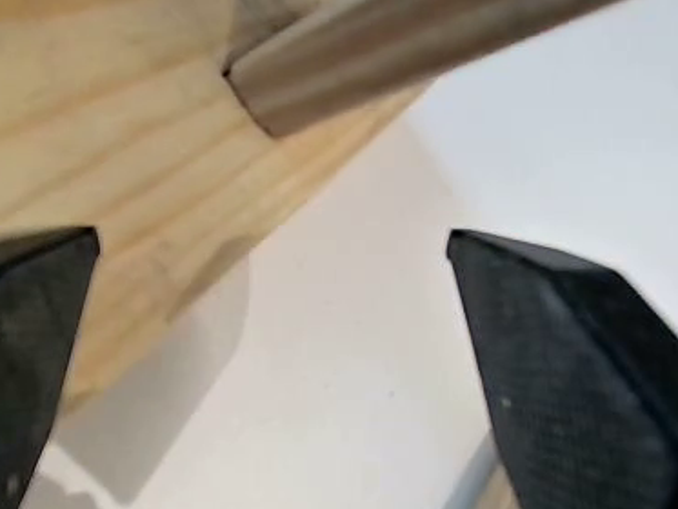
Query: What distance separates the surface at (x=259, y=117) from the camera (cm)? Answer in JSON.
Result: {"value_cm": 11.4}
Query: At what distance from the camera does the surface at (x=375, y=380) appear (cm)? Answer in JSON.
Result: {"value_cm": 14.8}
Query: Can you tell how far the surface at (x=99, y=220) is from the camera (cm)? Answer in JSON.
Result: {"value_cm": 9.2}
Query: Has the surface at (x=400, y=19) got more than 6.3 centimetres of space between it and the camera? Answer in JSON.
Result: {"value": true}
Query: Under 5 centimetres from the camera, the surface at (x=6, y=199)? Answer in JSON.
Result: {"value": false}
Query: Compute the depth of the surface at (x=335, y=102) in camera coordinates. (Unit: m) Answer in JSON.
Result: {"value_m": 0.104}
